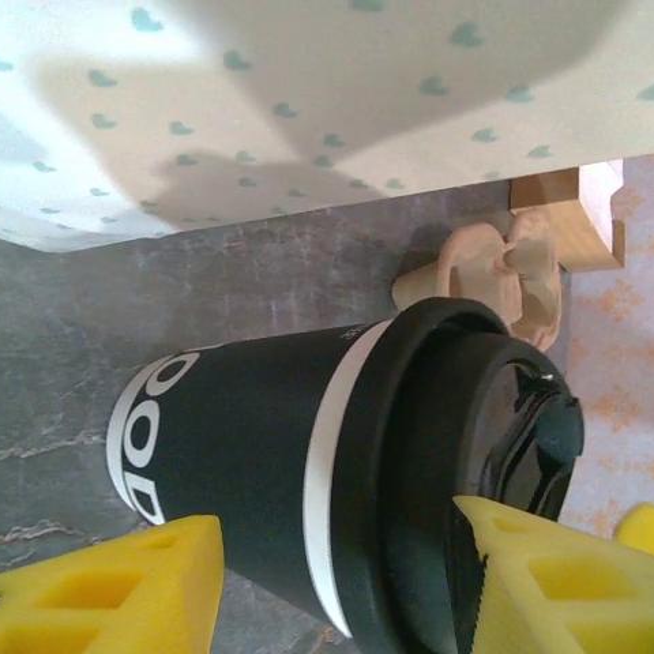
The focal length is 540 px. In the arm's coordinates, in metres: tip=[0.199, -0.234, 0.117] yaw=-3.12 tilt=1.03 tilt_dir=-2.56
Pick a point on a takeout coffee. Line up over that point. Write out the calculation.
Takeout coffee: pixel (252, 450)
Going straight down, the gripper lands at: (332, 526)
Error right in the picture: about 0.008 m, ignoring height (the point only appears left of the landing spot because of the viewpoint)
Error up in the picture: about 0.009 m
Picture right, in the arm's axes = (cos(yaw), sin(yaw)) = (cos(-3.12), sin(-3.12)) = (-1.000, -0.022)
Picture up, in the arm's axes = (-sin(yaw), cos(yaw)) = (0.022, -1.000)
Move = error right * picture right + error up * picture up = 0.008 * (-1.000, -0.022) + 0.009 * (0.022, -1.000) = (-0.008, -0.009) m
New position = tip + move = (0.199, -0.234) + (-0.008, -0.009) = (0.191, -0.243) m
Length of the move = sqrt((-0.008)^2 + (-0.009)^2) = 0.012 m
Lined up already (within 0.02 m)? 0.012 < 0.02, so yes
